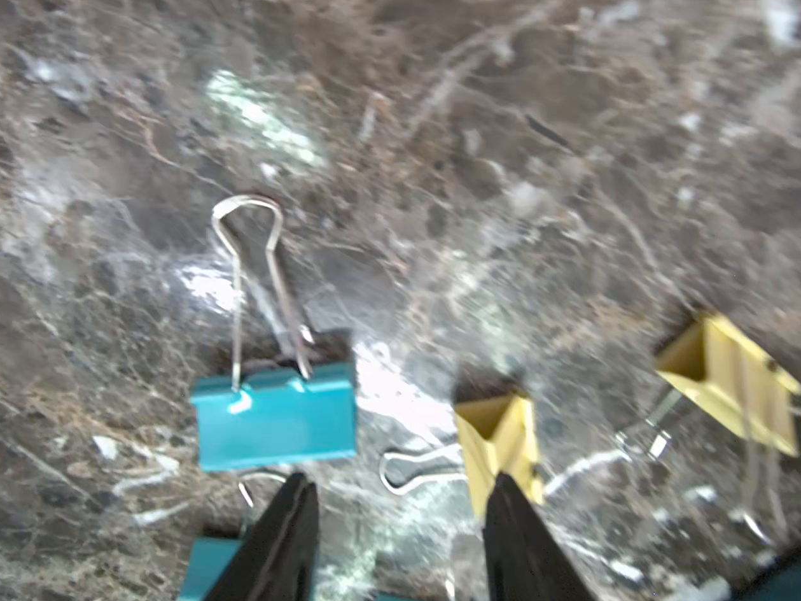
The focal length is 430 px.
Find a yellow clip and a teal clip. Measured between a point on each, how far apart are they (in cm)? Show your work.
Yellow clip: at (704, 364), depth ≈ 13.8 cm
Teal clip: at (271, 417), depth ≈ 13.6 cm
Offset in the image plane ≈ 14.0 cm
Depth offset = 13.8 − 13.6 = 0.2 cm
Total distance = √(offset in the image plane² + depth offset²) = √(14.0² + 0.2²) = 14.0 cm
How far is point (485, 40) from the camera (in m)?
0.114
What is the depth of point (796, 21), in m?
0.117
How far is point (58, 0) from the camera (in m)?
0.106
